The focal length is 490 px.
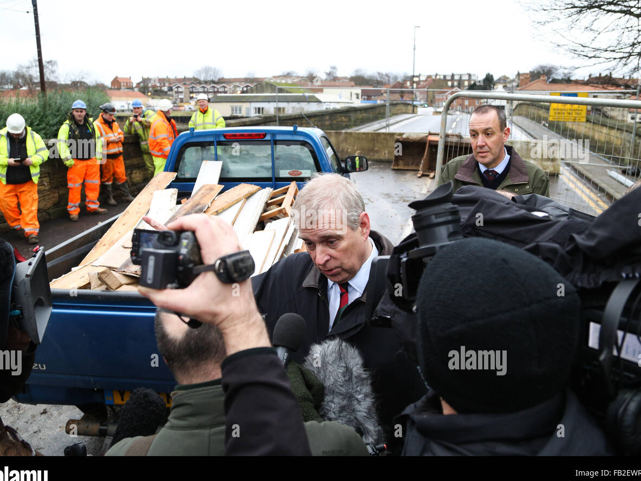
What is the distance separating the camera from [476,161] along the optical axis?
14.2 ft

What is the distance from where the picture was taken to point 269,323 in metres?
2.66

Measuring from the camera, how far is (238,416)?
1.05 metres

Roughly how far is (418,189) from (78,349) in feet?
34.8

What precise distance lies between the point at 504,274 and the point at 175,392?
950 mm

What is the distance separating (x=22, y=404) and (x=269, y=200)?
9.53 feet

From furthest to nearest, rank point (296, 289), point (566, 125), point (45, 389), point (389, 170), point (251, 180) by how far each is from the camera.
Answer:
point (389, 170), point (566, 125), point (251, 180), point (45, 389), point (296, 289)

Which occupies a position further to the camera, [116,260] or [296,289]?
[116,260]

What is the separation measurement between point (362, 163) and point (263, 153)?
43.4 inches

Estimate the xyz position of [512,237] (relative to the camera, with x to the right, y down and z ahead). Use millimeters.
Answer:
(519, -8, 1335)

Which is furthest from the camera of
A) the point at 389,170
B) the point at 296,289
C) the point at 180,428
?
the point at 389,170

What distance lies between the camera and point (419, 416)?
1155 mm

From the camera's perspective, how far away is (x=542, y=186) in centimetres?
411

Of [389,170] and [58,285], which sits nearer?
[58,285]

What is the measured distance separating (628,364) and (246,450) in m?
0.82

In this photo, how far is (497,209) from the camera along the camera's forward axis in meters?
1.38

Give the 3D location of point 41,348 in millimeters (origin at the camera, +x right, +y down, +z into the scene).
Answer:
(-1789, 692, 3138)

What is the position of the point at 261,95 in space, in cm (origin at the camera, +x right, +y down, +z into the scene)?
(-244, -595, 2028)

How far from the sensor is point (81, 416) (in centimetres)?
411

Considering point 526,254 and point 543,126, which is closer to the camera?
point 526,254

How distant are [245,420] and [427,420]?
41 centimetres

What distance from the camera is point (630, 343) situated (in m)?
1.01

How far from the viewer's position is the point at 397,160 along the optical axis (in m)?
15.5
